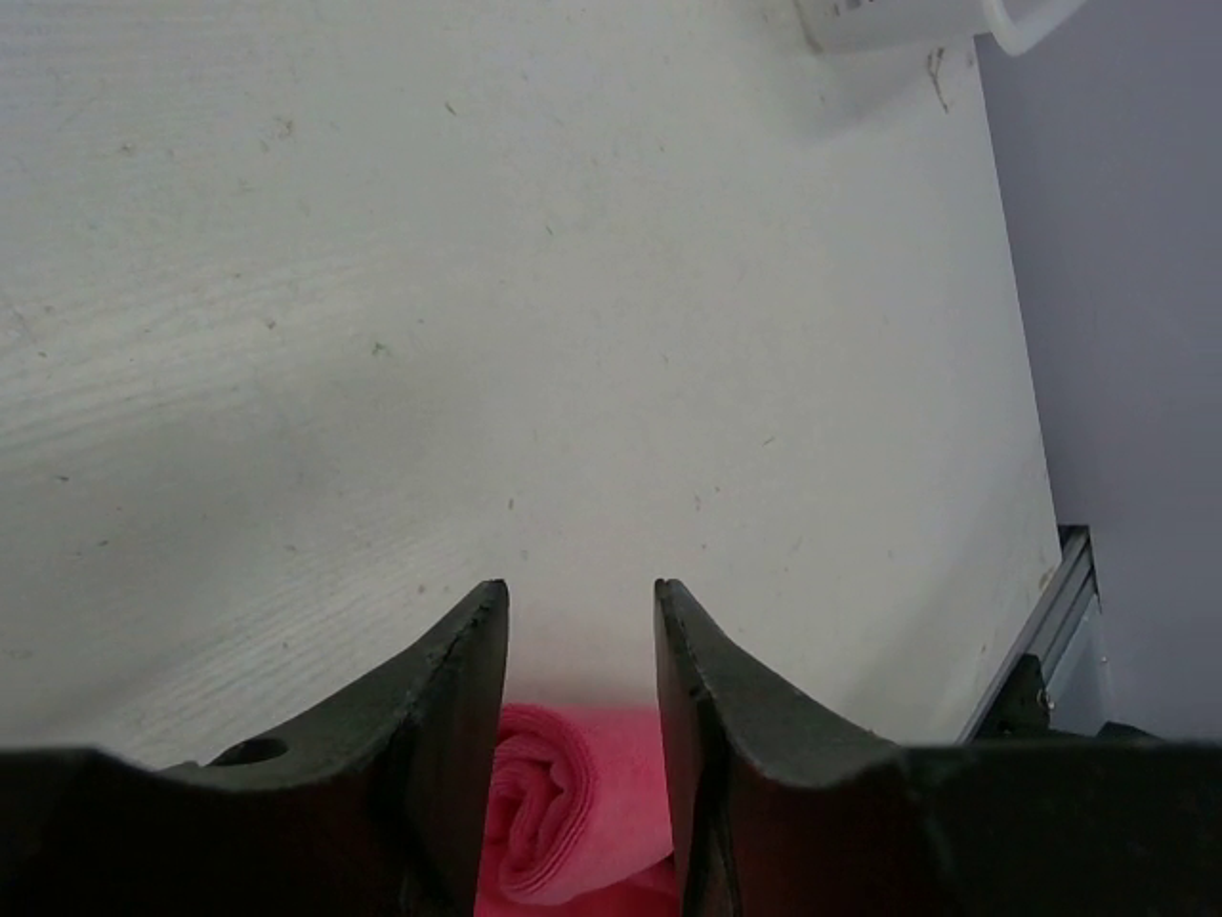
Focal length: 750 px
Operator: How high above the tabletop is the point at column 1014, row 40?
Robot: It's 0.102 m up.
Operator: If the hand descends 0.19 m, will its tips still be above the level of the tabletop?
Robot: no
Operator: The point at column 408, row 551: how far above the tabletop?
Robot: It's 0.000 m up.
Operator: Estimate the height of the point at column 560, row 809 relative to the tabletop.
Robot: It's 0.050 m up.
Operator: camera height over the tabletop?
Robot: The camera is at 0.219 m.
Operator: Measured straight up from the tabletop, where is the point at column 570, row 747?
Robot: It's 0.052 m up.
